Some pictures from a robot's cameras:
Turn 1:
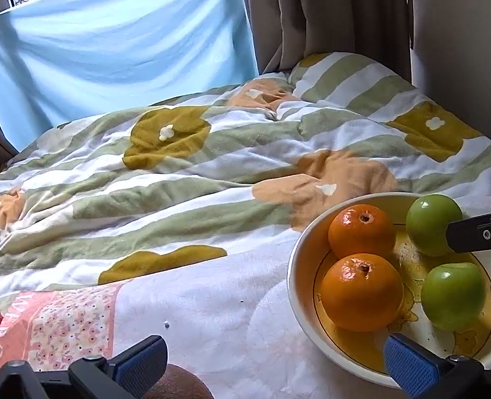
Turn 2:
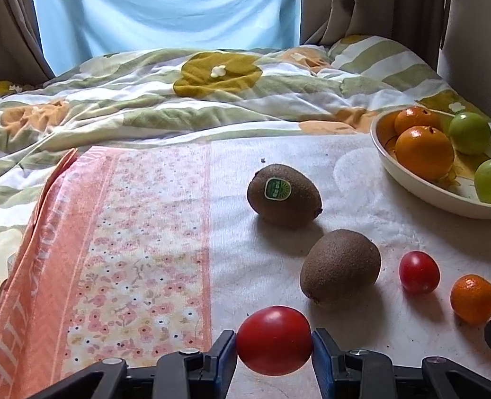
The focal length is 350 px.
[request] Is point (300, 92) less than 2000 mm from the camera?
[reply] Yes.
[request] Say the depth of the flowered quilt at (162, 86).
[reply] The scene depth at the flowered quilt at (162, 86) is 996 mm.
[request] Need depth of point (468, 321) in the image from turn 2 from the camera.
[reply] Point (468, 321) in the image from turn 2 is at a depth of 201 mm.
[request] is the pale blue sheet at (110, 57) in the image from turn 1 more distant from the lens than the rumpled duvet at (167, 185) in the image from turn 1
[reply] Yes.
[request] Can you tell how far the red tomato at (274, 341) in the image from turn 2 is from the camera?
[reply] Along the camera's viewing axis, the red tomato at (274, 341) in the image from turn 2 is 130 mm out.
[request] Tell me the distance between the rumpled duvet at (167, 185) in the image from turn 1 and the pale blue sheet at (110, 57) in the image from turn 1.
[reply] Straight-line distance, the rumpled duvet at (167, 185) in the image from turn 1 to the pale blue sheet at (110, 57) in the image from turn 1: 863 mm.
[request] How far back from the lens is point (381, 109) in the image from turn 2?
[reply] The range from the camera to point (381, 109) in the image from turn 2 is 843 mm.
